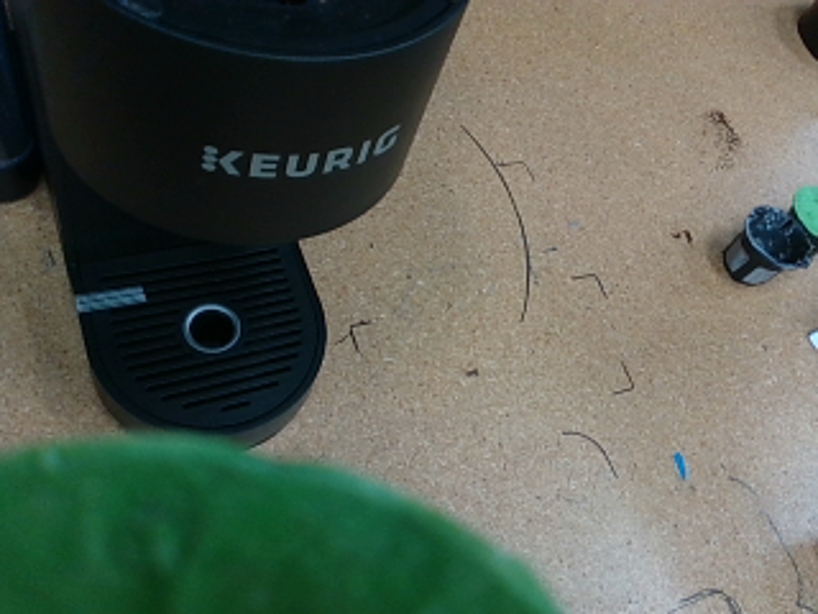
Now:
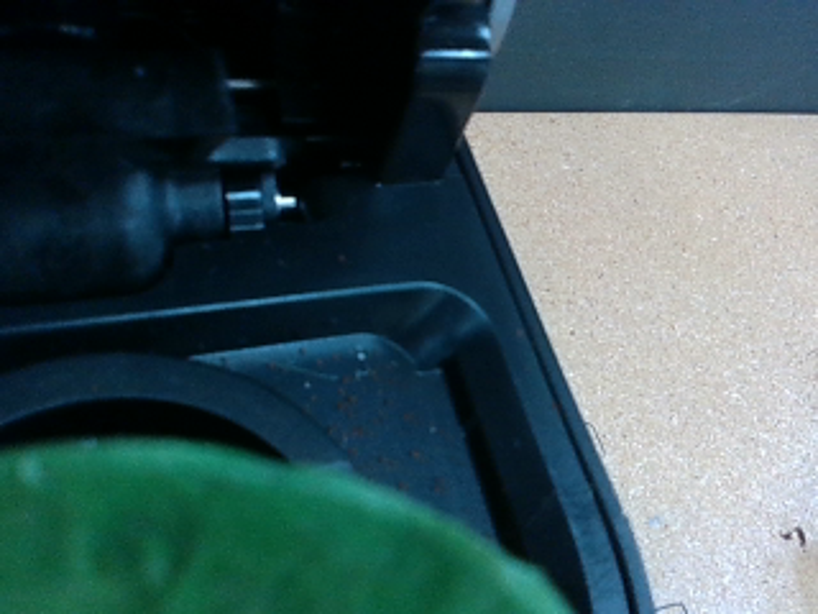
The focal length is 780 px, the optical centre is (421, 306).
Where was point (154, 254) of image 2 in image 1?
out of view
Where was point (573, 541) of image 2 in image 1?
out of view
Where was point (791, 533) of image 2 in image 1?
[680, 234]
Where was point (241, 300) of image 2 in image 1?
out of view
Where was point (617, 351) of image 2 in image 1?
[543, 114]
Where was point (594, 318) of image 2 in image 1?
[524, 91]
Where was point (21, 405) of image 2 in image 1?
out of view
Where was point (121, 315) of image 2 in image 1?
out of view
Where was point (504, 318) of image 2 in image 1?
out of view
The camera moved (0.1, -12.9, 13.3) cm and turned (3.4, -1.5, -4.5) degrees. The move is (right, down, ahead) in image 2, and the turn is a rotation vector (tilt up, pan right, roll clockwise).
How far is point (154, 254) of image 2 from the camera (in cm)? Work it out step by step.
In image 1: out of view, so can't triangulate
Depth by eye ≈ 9.6 cm
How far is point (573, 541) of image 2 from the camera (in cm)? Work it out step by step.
In image 1: out of view, so can't triangulate
Depth by eye ≈ 9.5 cm
